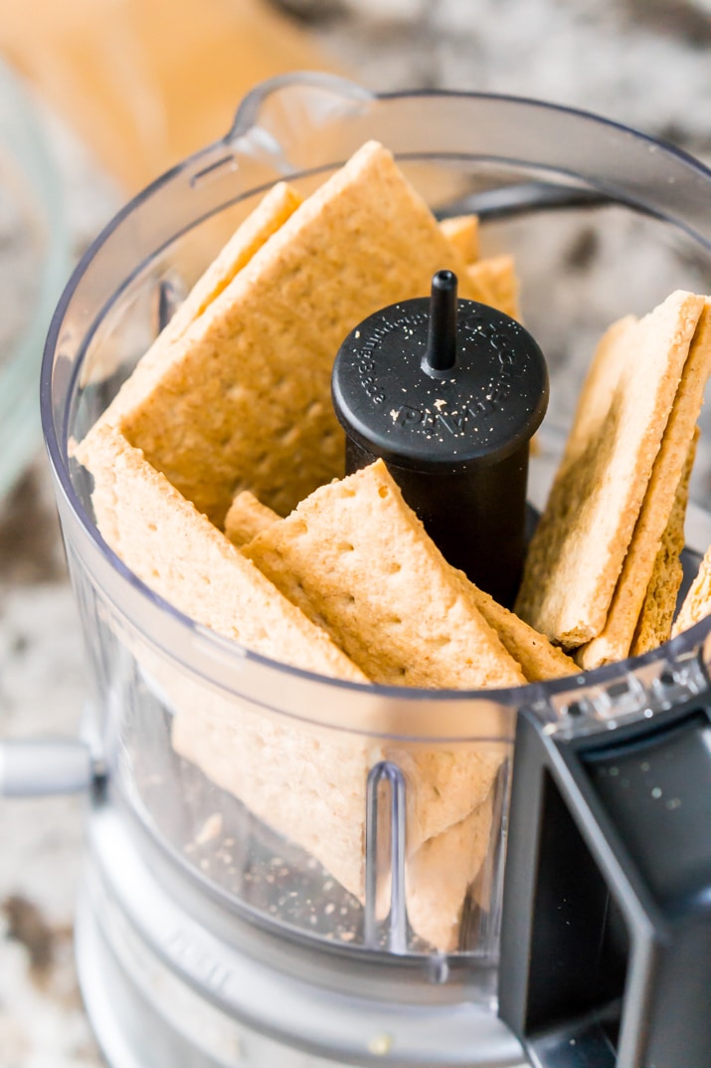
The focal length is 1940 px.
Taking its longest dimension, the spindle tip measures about 2.2 centimetres.
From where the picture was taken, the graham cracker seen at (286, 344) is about 45.2 centimetres away.
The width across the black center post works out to 4.5 centimetres.
